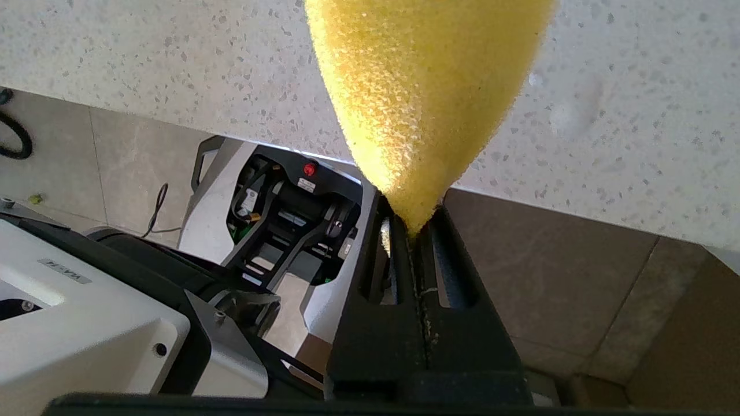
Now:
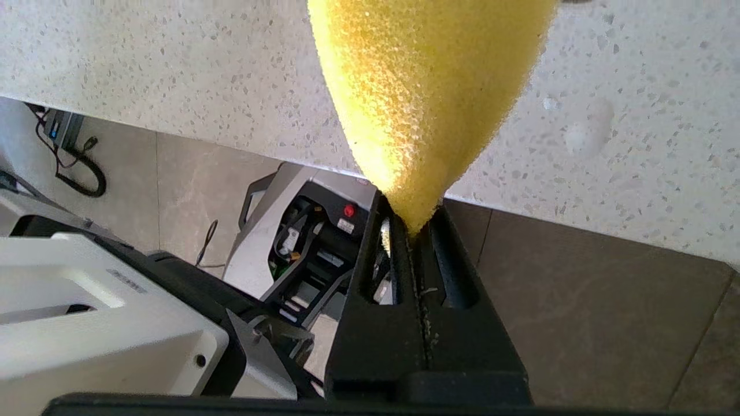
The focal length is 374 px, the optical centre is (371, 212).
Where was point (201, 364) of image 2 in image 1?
[162, 353]
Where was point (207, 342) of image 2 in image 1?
[166, 330]
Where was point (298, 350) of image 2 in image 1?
[264, 315]
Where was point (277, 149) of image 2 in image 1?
[228, 127]
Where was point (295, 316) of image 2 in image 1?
[259, 279]
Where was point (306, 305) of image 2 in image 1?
[270, 267]
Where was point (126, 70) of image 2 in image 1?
[24, 25]
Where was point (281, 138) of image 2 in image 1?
[232, 114]
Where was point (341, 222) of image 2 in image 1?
[301, 181]
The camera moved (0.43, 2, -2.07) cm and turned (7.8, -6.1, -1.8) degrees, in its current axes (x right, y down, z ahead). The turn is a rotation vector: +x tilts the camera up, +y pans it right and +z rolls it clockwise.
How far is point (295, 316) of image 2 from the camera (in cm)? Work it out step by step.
In image 1: (259, 279)
Lens distortion: small
Corrected for the turn = (259, 279) rotated by (-7.8, 6.1, 1.8) degrees = (295, 328)
Disparity in y = 328 − 316 = 12 px
Pixels from centre = 328 − 212 = 116 px
Depth = (focal length × move down − pixels from centre × move ahead) ÷ disparity = (374 × 2 − 116 × (-2.07)) ÷ 12 = (748 − (-240.12)) ÷ 12 = 988.12 ÷ 12 = 82.3 cm
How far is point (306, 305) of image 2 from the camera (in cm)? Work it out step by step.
In image 1: (270, 267)
Lens distortion: small
Corrected for the turn = (270, 267) rotated by (-7.8, 6.1, 1.8) degrees = (307, 316)
Disparity in y = 316 − 305 = 11 px
Pixels from centre = 316 − 212 = 104 px
Depth = (focal length × move down − pixels from centre × move ahead) ÷ disparity = (374 × 2 − 104 × (-2.07)) ÷ 11 = (748 − (-215.28)) ÷ 11 = 963.28 ÷ 11 = 87.6 cm
